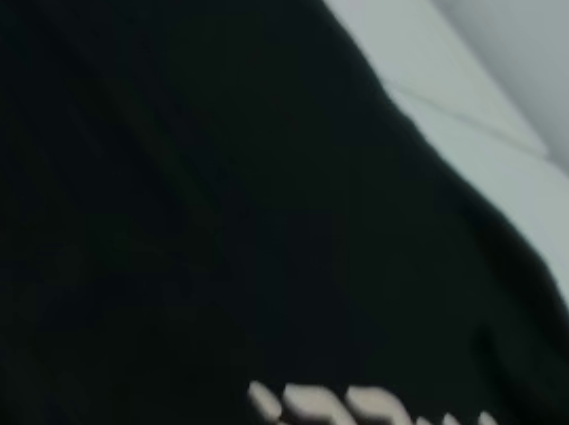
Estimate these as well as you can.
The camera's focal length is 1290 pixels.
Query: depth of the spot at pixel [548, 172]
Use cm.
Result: 100.4
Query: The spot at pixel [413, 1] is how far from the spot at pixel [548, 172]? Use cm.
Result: 18.9
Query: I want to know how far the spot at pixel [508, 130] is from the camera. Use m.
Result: 0.994
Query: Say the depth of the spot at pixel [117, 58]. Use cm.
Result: 48.8
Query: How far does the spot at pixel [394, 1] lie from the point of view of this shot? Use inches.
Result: 40.5
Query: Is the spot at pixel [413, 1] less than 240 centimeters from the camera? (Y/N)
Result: Y
